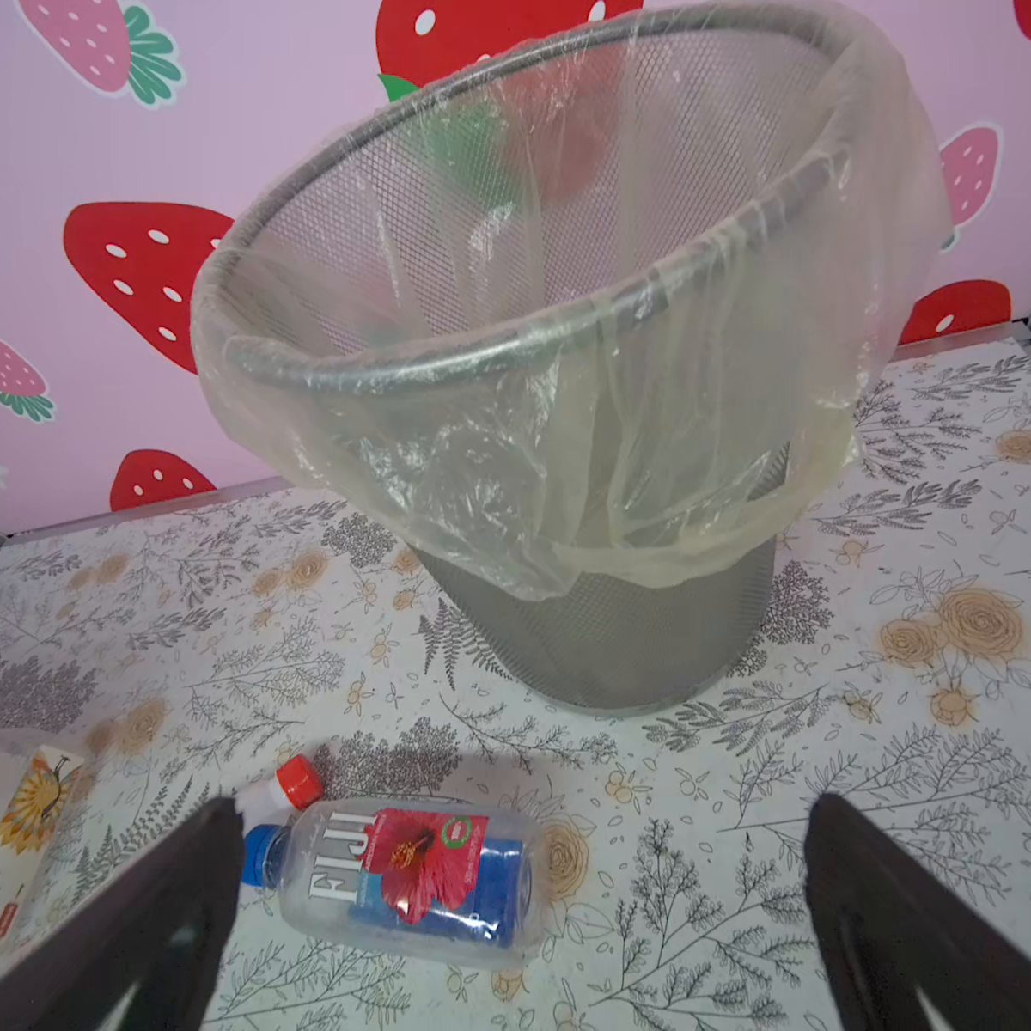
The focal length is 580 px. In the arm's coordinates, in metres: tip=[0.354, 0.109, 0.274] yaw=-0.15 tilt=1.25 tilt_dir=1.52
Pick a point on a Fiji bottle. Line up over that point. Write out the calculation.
Fiji bottle: at (411, 878)
Spot straight below the gripper: (682, 1020)
Gap right in the picture ≈ -0.117 m
Gap up in the picture ≈ 0.047 m
Picture right, in the arm's axes = (cos(yaw), sin(yaw)) = (cos(-0.15), sin(-0.15)) = (0.989, -0.149)
Picture up, in the arm's axes = (-sin(yaw), cos(yaw)) = (0.149, 0.989)
Move = gap right * picture right + gap up * picture up = -0.117 * (0.989, -0.149) + 0.047 * (0.149, 0.989) = (-0.109, 0.064) m
Target = tip + move = (0.354, 0.109) + (-0.109, 0.064) = (0.245, 0.173) m
Distance to move = sqrt((-0.109)^2 + 0.064^2) = 0.126 m
Lined up to begin with (within 0.02 m)? 0.126 >= 0.02, so no
